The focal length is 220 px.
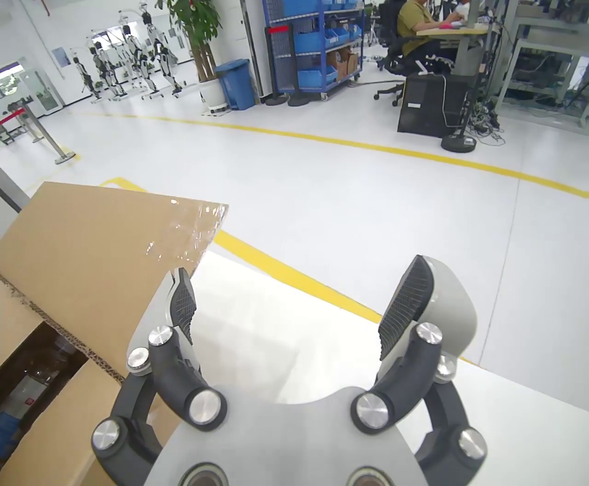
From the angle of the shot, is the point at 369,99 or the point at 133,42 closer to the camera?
the point at 369,99

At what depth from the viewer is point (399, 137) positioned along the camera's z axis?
1.860m

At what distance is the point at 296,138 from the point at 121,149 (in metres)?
1.996

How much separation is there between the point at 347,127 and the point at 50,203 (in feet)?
7.504

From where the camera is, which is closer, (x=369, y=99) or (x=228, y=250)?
(x=228, y=250)

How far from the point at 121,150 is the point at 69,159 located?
0.710 m

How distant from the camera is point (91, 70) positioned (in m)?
3.867

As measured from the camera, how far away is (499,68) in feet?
6.100

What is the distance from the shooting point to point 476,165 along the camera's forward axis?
1527 mm

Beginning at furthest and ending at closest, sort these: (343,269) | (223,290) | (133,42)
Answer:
(133,42)
(343,269)
(223,290)

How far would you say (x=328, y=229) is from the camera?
1263mm

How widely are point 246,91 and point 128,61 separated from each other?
3244 millimetres

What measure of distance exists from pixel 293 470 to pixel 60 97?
21.477 ft

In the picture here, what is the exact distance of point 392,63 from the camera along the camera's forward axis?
2185mm

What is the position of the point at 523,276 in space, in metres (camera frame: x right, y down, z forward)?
(1.053, 0.136, 0.964)

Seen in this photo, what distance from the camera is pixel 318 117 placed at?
232.9 cm

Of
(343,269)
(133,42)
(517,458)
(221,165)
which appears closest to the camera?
(517,458)

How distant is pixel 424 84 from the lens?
160.6 centimetres

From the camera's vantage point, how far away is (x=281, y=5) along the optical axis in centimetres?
205.3

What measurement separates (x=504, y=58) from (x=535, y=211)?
1728 millimetres

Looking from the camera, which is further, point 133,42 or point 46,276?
point 133,42

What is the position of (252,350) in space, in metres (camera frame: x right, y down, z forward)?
(-0.050, 0.132, 0.280)

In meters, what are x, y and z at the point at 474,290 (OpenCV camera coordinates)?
(0.791, 0.195, 0.950)
